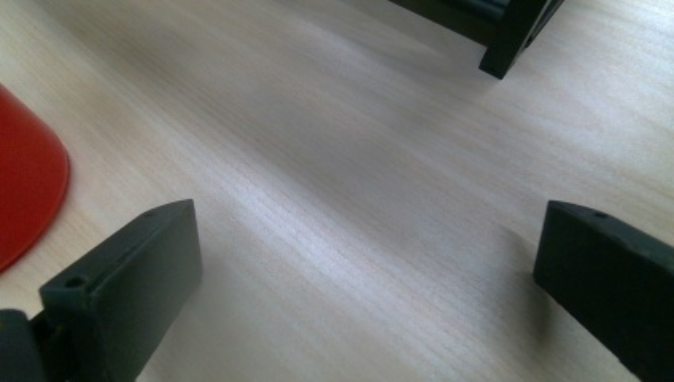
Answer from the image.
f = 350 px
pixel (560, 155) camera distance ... 12 cm
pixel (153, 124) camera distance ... 12 cm
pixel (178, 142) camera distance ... 12 cm
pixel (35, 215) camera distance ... 10 cm
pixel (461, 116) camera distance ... 12 cm
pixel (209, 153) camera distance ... 12 cm
